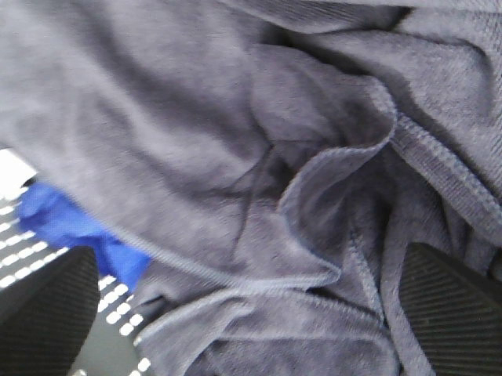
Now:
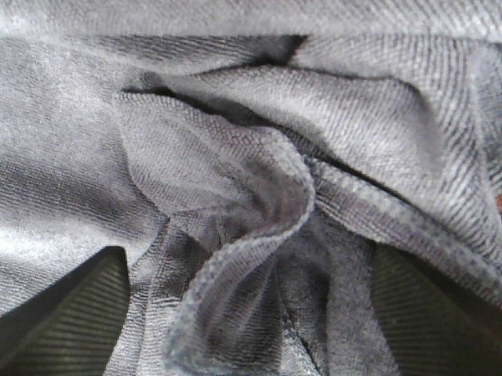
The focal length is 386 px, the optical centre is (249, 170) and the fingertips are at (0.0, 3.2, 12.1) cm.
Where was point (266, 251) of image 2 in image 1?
[350, 168]
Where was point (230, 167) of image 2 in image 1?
[330, 107]
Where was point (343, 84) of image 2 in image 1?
[432, 46]
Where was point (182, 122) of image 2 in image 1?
[302, 68]
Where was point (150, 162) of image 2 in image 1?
[270, 97]
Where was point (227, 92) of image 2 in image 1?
[342, 48]
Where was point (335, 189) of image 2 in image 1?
[405, 133]
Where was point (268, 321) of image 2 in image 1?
[339, 228]
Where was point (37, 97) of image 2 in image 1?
[197, 42]
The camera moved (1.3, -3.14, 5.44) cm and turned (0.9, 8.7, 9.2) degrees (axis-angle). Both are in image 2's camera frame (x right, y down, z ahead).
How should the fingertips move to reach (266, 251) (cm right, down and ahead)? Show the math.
In image 1: (350, 168)
Lens distortion: small
Corrected for the turn = (350, 168) rotated by (-0.9, -8.7, -9.2) degrees = (288, 163)
Parallax in y = 163 − 251 = -88 px
Pixels from centre = 163 − 170 = -7 px
Depth = (focal length × move down − pixels from centre × move ahead) / parallax = (386 × (-3.14) − (-7) × 5.44) / (-88) = (-1212.04 − (-38.08)) / (-88) = -1173.96 / (-88) = 13.3 cm
Right of the camera = (x − centre x) × depth / focal length = (266 − 249) × 13.3 / 386 = 0.6 cm
Down from the camera = (y − centre y) × depth / focal length = (251 − 170) × 13.3 / 386 = 2.8 cm
From the fingertips = (right, down, depth) − fingertips = (0.6, 2.8, 13.3) − (0.0, 3.2, 12.1) = (0.6, -0.4, 1.2) cm
If I closed now, would that point be between the fingertips? maybe
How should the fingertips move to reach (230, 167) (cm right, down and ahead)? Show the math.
In image 1: (330, 107)
Lens distortion: small
Corrected for the turn = (330, 107) rotated by (-0.9, -8.7, -9.2) degrees = (260, 107)
Parallax in y = 107 − 167 = -60 px
Pixels from centre = 107 − 170 = -63 px
Depth = (focal length × move down − pixels from centre × move ahead) / parallax = (386 × (-3.14) − (-63) × 5.44) / (-60) = (-1212.04 − (-342.72)) / (-60) = -869.32 / (-60) = 14.5 cm
Right of the camera = (x − centre x) × depth / focal length = (230 − 249) × 14.5 / 386 = -0.7 cm
Down from the camera = (y − centre y) × depth / focal length = (167 − 170) × 14.5 / 386 = -0.1 cm
From the fingertips = (right, down, depth) − fingertips = (-0.7, -0.1, 14.5) − (0.0, 3.2, 12.1) = (-0.7, -3.3, 2.4) cm
If I closed now, would that point be between the fingertips? no
